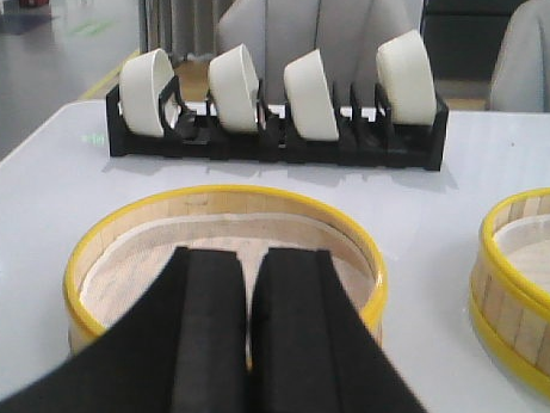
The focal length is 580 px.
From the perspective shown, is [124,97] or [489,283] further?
[124,97]

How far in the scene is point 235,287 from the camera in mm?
103

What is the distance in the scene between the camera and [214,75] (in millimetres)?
703

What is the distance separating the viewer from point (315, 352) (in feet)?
0.280

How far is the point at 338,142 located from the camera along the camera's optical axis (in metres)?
0.717

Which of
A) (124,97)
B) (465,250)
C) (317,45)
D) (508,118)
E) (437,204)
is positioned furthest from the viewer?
(317,45)

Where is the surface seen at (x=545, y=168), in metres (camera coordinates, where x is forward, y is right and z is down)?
(0.727, 0.328, -0.047)

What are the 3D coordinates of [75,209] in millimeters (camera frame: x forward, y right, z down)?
(600, -206, 3)

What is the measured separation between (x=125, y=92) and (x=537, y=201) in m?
0.460

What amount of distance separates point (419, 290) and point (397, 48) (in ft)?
1.059

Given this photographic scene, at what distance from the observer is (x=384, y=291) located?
0.394 metres

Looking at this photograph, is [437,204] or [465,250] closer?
[465,250]

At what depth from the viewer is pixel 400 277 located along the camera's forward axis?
1.693ft

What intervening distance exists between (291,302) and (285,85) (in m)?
0.622

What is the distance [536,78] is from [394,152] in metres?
0.453

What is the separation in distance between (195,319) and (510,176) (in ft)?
2.238

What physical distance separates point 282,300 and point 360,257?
0.359 m

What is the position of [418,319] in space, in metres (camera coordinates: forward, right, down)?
(0.467, 0.110, 0.086)

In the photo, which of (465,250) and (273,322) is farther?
(465,250)

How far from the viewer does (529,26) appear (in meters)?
1.027

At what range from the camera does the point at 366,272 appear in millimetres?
439

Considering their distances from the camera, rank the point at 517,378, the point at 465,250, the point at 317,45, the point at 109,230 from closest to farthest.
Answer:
the point at 517,378 < the point at 109,230 < the point at 465,250 < the point at 317,45

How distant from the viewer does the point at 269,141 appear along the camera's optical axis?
0.710m
